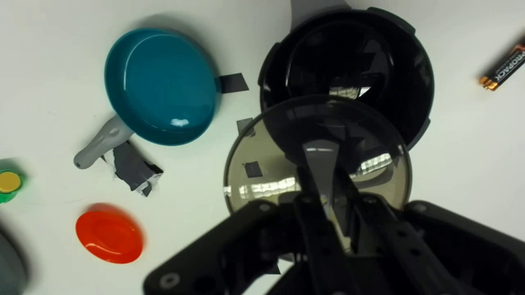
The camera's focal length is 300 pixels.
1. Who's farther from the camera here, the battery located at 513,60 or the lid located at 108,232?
The lid.
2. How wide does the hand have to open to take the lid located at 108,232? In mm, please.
94 mm.
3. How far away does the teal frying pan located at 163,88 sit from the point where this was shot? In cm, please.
30.6 cm.
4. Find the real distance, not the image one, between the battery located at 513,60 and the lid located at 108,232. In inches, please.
19.1 in.
